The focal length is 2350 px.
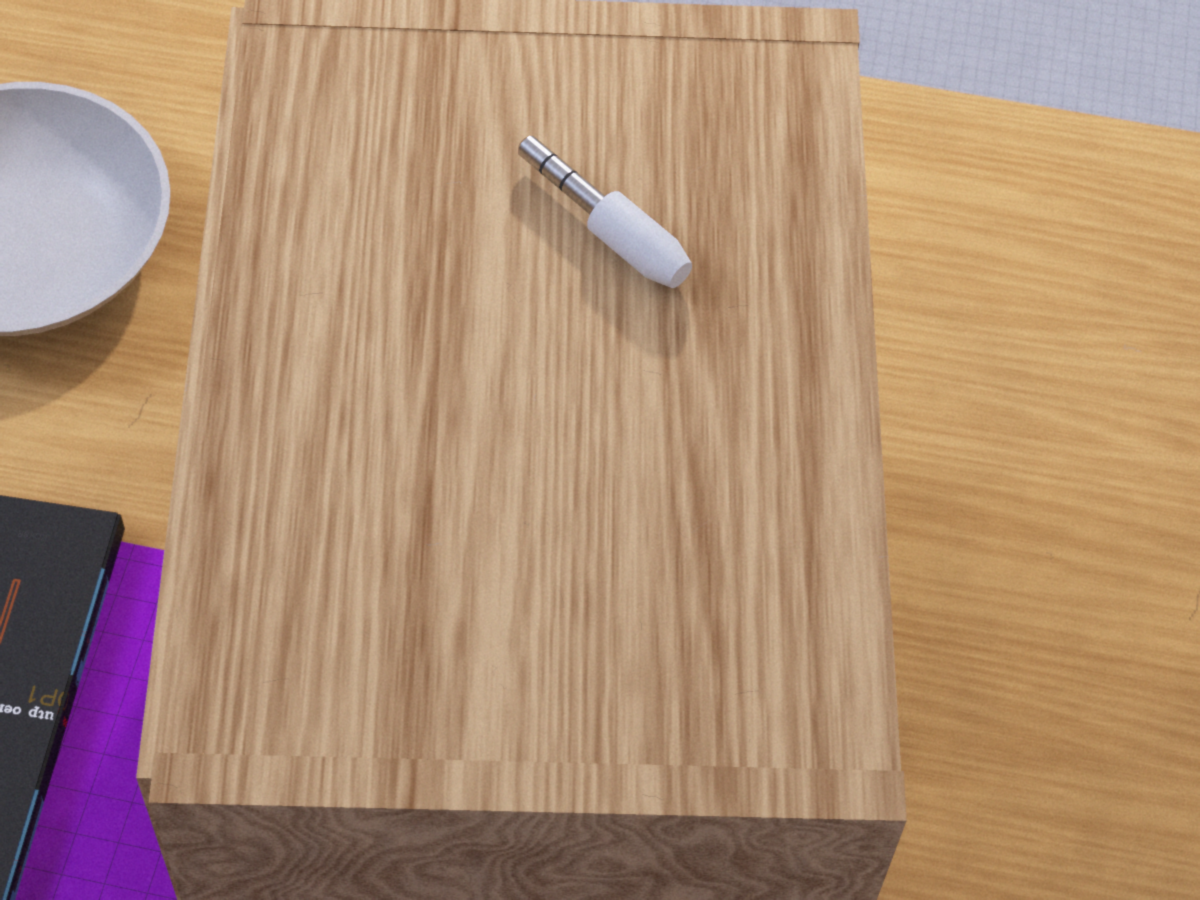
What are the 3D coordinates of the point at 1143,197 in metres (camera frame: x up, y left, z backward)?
(0.097, -0.209, -0.901)

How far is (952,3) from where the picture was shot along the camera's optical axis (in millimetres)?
2142

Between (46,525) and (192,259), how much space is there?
5.00 inches

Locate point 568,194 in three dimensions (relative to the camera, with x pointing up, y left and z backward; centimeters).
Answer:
(6.6, 0.8, -60.4)

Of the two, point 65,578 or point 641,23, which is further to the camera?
point 65,578

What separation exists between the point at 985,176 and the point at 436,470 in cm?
40.1

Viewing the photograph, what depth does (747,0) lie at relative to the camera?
2.14m

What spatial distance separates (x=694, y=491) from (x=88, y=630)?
0.959 feet

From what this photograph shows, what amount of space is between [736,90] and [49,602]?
0.30 m

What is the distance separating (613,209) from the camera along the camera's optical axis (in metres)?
0.59

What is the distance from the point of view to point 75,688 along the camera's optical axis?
774 millimetres

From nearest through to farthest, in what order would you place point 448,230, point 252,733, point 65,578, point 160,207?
point 252,733 → point 448,230 → point 65,578 → point 160,207

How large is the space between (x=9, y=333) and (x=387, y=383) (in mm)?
286

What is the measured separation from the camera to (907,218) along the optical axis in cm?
89.2

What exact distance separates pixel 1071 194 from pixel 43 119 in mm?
391

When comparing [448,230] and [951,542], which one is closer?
[448,230]

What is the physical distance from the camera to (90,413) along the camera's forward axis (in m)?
0.83

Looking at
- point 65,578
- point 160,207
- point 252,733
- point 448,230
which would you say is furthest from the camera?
point 160,207

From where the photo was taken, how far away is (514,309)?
59.2cm

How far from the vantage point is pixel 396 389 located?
1.898 ft

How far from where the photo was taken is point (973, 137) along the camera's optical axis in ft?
3.00

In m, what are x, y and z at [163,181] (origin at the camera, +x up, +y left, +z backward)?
(0.098, 0.159, -0.853)
